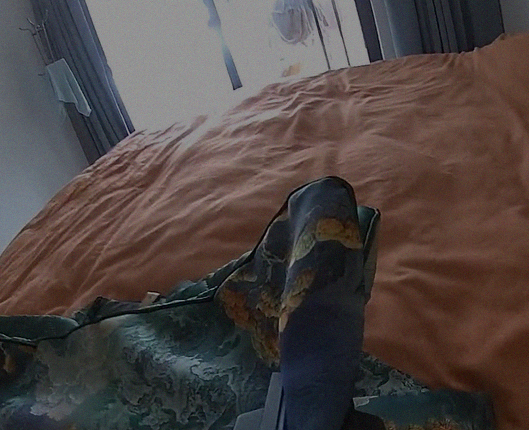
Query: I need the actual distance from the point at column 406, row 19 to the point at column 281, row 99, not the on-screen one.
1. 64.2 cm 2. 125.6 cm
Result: 2. 125.6 cm
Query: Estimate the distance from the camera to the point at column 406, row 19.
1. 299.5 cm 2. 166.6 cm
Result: 2. 166.6 cm
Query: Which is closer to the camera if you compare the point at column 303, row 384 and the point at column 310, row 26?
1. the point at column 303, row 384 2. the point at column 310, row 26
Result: 1. the point at column 303, row 384
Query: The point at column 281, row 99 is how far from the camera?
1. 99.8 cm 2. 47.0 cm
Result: 1. 99.8 cm
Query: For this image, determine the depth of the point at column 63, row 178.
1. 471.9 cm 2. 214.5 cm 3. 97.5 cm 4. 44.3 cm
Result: 2. 214.5 cm
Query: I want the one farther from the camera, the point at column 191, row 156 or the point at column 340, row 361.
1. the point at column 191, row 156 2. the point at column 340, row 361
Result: 1. the point at column 191, row 156
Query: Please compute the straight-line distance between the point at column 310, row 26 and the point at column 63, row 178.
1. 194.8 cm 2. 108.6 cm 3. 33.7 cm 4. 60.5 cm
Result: 1. 194.8 cm
